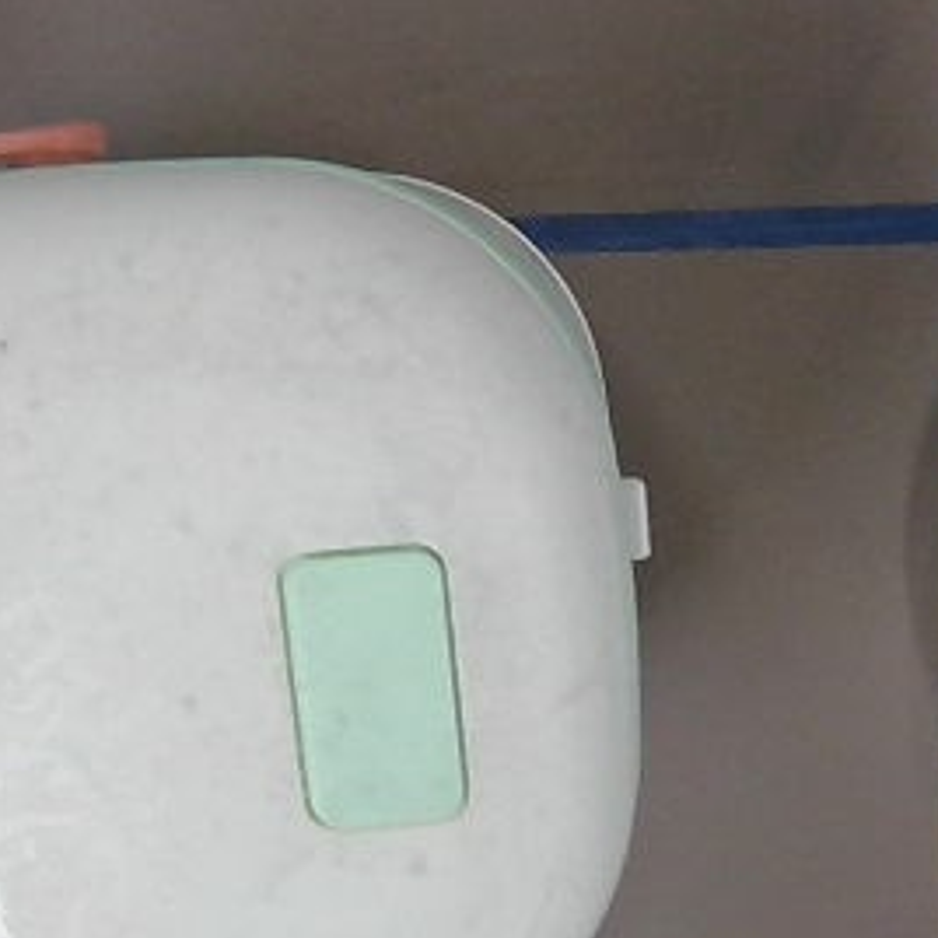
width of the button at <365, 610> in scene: 2.6cm
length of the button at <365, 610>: 4.5cm
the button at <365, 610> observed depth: 24.9cm
